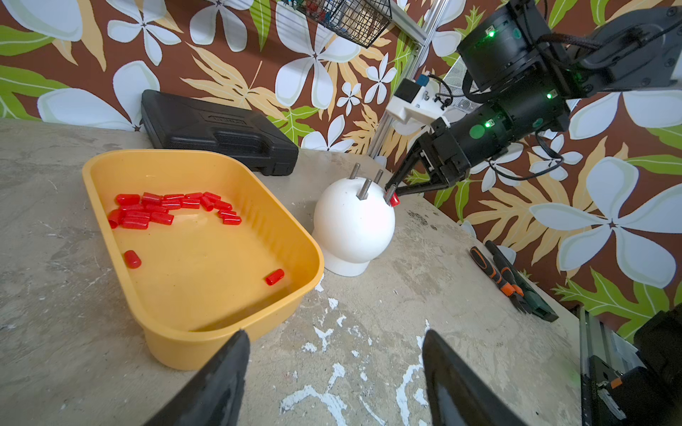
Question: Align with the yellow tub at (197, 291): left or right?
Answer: left

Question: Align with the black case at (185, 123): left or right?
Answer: left

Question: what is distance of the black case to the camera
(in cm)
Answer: 37.4 cm

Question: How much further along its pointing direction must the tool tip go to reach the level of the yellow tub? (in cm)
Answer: 11.6 cm

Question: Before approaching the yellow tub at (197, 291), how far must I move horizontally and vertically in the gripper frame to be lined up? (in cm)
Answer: left by 14.1 cm and down by 8.9 cm

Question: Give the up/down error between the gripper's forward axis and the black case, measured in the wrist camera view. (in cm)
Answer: up by 3.1 cm

